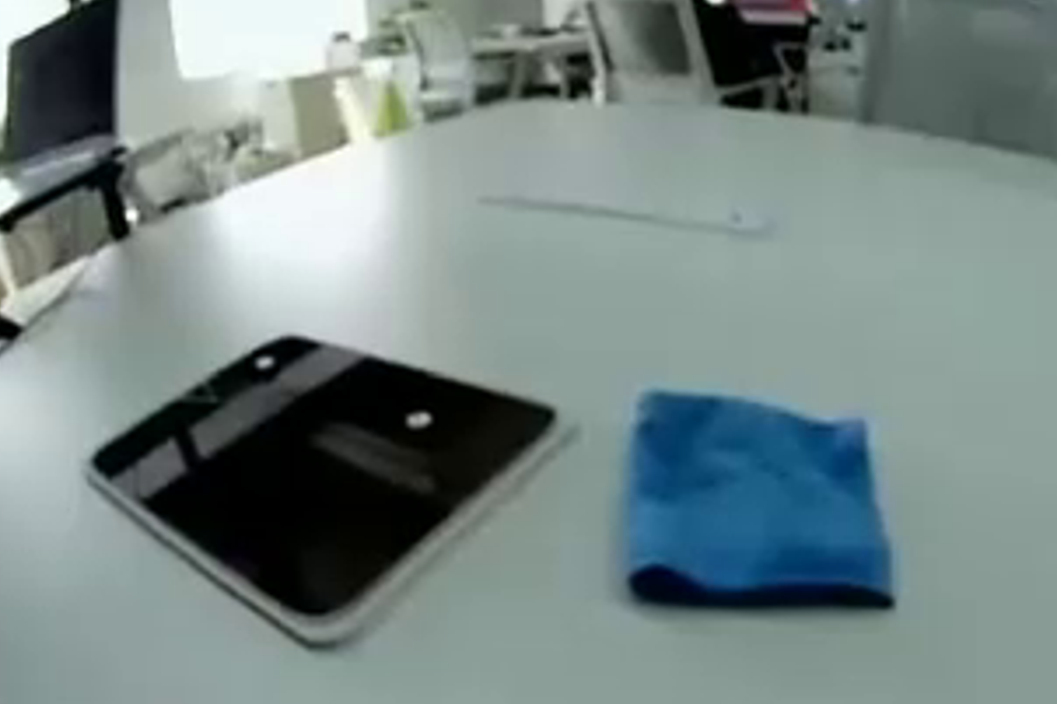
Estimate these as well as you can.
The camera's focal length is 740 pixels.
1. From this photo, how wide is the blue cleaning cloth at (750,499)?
roughly 3.8 inches
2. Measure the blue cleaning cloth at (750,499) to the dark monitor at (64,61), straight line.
roughly 45.2 inches
